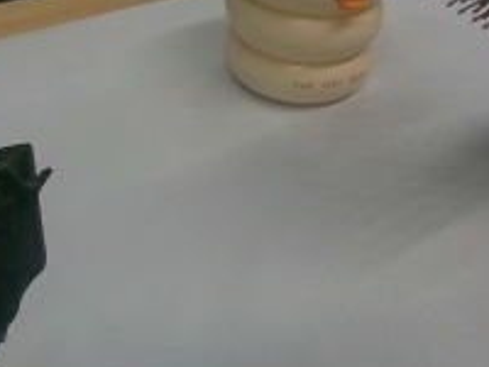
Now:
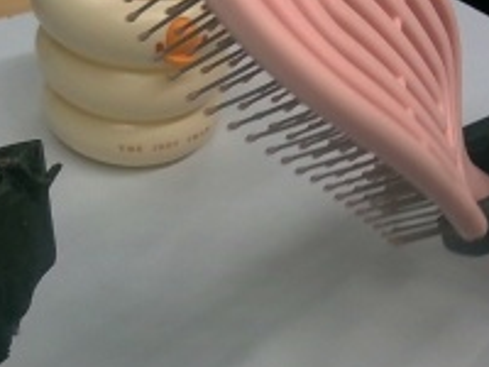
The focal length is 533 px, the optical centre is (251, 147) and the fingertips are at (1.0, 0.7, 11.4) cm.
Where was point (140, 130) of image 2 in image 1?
[312, 71]
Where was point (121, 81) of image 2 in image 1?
[300, 27]
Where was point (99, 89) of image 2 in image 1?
[282, 34]
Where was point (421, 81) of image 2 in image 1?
out of view
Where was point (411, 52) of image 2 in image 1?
out of view
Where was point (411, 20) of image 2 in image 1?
out of view
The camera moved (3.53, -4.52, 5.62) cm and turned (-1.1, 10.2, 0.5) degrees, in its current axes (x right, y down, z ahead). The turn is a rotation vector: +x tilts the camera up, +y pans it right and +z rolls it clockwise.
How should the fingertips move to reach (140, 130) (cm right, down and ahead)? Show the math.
In image 1: (312, 71)
Lens distortion: small
Without the rotation = (312, 71) rotated by (1.1, -10.2, -0.5) degrees = (216, 61)
Parallax in x = 216 − 140 = 76 px
Pixels from centre = 216 − 251 = -35 px
Depth = (focal length × move right − pixels from centre × move ahead) ÷ parallax = (533 × 3.53 − (-35) × 5.62) ÷ 76 = (1881.49 − (-196.7)) ÷ 76 = 2078.19 ÷ 76 = 27.3 cm
Right of the camera = (x − centre x) × depth ÷ focal length = (140 − 251) × 27.3 ÷ 533 = -5.7 cm
Down from the camera = (y − centre y) × depth ÷ focal length = (130 − 147) × 27.3 ÷ 533 = -0.9 cm
Offset = (right, down, depth) − fingertips = (-5.7, -0.9, 27.3) − (1.0, 0.7, 11.4) = (-6.7, -1.6, 15.9) cm
Is that point where the fingertips would close? no
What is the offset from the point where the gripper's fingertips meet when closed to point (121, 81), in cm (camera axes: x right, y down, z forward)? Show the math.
In image 1: (300, 27)
Lens distortion: small
Without the rotation = (300, 27) rotated by (1.1, -10.2, -0.5) degrees = (204, 16)
Parallax in x = 204 − 121 = 83 px
Pixels from centre = 204 − 251 = -47 px
Depth = (focal length × move right − pixels from centre × move ahead) ÷ parallax = (533 × 3.53 − (-47) × 5.62) ÷ 83 = (1881.49 − (-264.14)) ÷ 83 = 2145.63 ÷ 83 = 25.9 cm
Right of the camera = (x − centre x) × depth ÷ focal length = (121 − 251) × 25.9 ÷ 533 = -6.3 cm
Down from the camera = (y − centre y) × depth ÷ focal length = (81 − 147) × 25.9 ÷ 533 = -3.2 cm
Offset = (right, down, depth) − fingertips = (-6.3, -3.2, 25.9) − (1.0, 0.7, 11.4) = (-7.3, -3.9, 14.5) cm
Is that point where the fingertips would close? no
